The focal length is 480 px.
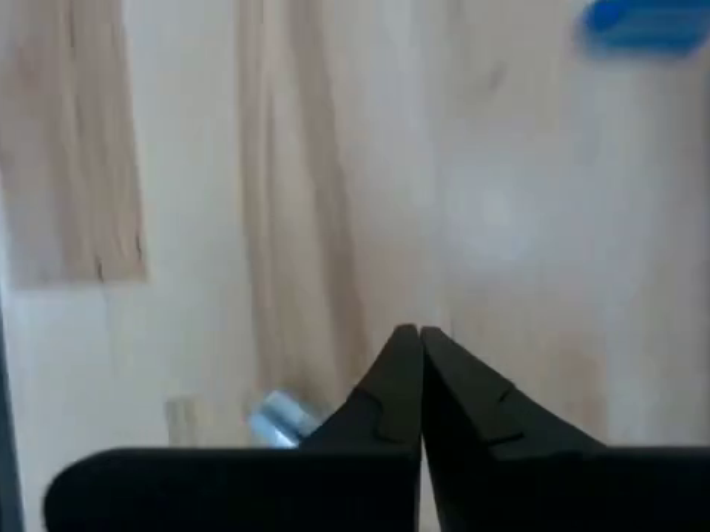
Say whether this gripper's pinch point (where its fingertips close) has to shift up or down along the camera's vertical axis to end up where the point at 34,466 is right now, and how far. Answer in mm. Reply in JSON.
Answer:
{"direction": "down", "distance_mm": 46}

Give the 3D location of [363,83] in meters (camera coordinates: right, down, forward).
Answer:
(0.003, -0.054, 0.143)

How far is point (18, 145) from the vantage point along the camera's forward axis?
0.505ft

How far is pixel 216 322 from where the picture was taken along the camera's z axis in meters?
0.150

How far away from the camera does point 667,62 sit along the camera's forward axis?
5.25 inches

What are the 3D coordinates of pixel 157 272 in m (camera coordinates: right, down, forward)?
(-0.061, 0.002, 0.151)

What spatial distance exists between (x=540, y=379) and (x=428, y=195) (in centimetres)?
6.4

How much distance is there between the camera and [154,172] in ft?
0.492

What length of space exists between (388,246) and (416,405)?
80mm

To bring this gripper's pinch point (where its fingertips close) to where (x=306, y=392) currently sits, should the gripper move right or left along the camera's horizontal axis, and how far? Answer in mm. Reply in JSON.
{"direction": "left", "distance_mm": 30}

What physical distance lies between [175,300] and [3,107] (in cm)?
8.2

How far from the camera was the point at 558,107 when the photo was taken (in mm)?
137

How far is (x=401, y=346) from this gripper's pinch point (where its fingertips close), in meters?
0.018

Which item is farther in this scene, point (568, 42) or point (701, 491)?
point (568, 42)

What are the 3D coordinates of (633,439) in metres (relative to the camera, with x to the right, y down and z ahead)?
(0.083, 0.052, 0.138)

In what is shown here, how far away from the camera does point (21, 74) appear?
0.502ft

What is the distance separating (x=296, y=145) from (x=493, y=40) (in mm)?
66

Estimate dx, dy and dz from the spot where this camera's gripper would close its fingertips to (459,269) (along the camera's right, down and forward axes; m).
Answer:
(0.016, -0.018, 0.033)

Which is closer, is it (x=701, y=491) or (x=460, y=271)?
(x=701, y=491)

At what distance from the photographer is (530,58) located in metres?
0.137

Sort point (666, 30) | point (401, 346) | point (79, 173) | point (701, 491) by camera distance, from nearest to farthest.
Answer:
point (701, 491) < point (401, 346) < point (666, 30) < point (79, 173)

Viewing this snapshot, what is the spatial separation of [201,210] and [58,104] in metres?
0.056

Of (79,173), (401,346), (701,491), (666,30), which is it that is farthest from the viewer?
(79,173)

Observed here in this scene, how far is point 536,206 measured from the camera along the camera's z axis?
139mm

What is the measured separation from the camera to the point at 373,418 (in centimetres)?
6.4

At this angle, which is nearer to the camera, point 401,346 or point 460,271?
point 401,346

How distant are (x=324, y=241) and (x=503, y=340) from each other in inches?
2.41
